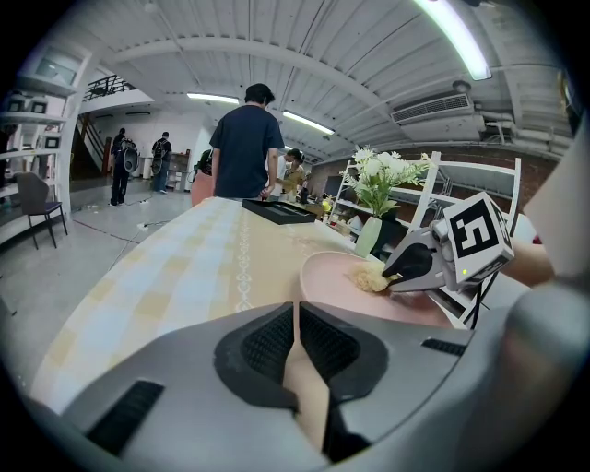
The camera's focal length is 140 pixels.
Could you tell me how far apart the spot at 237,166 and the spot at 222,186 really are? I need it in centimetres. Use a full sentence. Going straight from the spot at 237,166 to the spot at 222,186 covers 17.2 cm.
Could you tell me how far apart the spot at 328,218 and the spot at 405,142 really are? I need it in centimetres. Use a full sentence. Going straight from the spot at 328,218 to the spot at 405,142 covers 262.9 cm.
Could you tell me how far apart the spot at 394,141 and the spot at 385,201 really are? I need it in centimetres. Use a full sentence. Going straight from the spot at 394,141 to the spot at 385,201 covers 351.4 cm.
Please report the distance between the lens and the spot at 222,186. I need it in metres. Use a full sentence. The spot at 222,186 appears at a camera distance of 0.868 m.
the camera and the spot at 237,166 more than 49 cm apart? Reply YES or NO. YES
